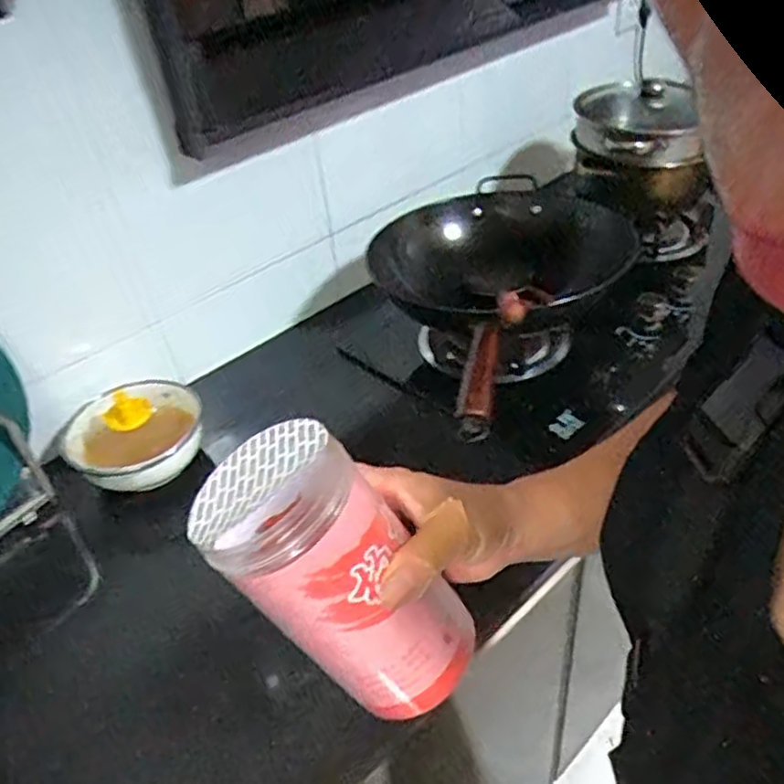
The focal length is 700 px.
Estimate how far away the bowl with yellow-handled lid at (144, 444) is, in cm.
83.4
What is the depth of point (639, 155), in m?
1.036
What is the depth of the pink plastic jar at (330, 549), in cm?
35.6
